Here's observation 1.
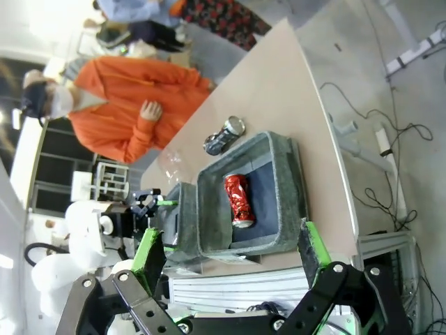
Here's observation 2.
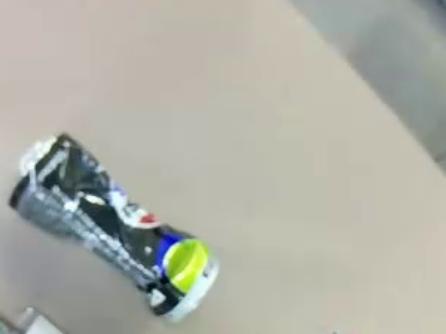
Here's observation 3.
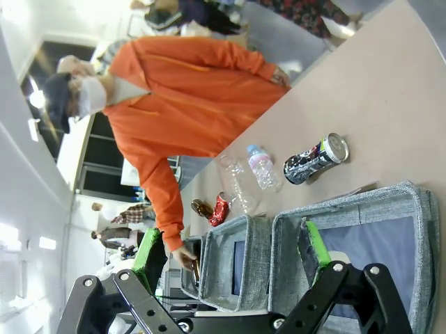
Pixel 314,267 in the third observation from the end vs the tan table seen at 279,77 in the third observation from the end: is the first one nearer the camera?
yes

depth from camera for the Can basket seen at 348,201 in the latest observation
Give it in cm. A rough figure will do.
31

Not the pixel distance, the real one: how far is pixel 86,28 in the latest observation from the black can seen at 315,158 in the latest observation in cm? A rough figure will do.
579

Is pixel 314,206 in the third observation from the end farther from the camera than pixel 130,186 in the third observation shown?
no

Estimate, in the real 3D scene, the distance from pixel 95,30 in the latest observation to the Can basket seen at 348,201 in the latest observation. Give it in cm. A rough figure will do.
597

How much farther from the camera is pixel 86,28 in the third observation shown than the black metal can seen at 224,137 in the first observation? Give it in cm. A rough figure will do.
359

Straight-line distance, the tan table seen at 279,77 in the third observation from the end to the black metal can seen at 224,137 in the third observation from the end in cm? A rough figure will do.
21

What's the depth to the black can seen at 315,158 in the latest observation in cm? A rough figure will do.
43

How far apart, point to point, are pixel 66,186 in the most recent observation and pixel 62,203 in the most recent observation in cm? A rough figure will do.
39

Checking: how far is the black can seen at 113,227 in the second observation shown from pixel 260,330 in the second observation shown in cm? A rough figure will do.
14

